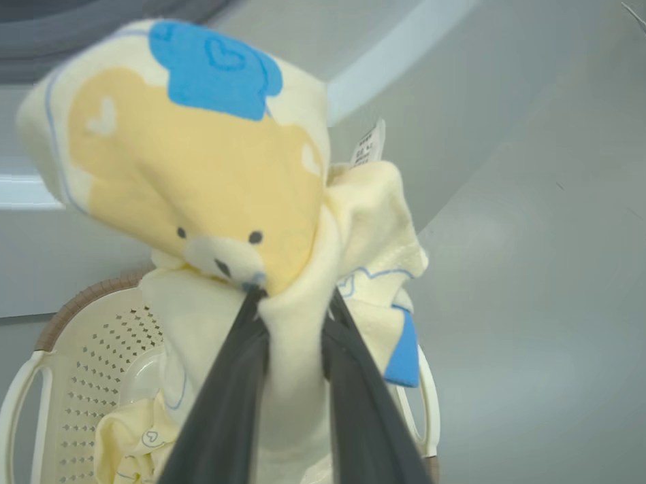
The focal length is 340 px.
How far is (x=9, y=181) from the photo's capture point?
19.7 cm

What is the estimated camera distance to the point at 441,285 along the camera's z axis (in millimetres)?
533

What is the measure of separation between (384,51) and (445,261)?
0.439 metres

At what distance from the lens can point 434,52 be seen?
17.2 centimetres

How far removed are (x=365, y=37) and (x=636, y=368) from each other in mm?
671

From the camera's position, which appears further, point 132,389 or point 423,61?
point 132,389

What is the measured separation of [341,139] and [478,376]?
40.6cm

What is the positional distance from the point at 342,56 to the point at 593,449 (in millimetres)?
580

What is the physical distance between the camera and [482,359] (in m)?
0.484

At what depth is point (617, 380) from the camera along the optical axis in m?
0.521

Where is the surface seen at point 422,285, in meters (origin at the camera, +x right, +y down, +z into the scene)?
(0.151, 0.067, 0.524)

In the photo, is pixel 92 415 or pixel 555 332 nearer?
pixel 92 415

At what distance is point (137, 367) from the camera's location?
1.196 ft

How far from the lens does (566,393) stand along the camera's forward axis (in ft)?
1.603

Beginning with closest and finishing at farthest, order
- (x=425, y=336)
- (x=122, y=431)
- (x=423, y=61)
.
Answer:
(x=423, y=61)
(x=122, y=431)
(x=425, y=336)

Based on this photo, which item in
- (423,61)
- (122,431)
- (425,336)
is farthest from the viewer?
(425,336)

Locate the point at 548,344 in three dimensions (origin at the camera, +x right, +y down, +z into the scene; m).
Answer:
(0.339, 0.154, 0.526)

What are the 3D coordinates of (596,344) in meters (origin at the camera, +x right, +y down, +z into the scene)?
(0.431, 0.163, 0.550)

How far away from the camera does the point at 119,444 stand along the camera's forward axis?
283 millimetres

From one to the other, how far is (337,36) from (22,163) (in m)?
0.210

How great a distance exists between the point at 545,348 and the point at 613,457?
0.154 meters

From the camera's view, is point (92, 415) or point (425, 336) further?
point (425, 336)

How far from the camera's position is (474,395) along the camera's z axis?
454 mm
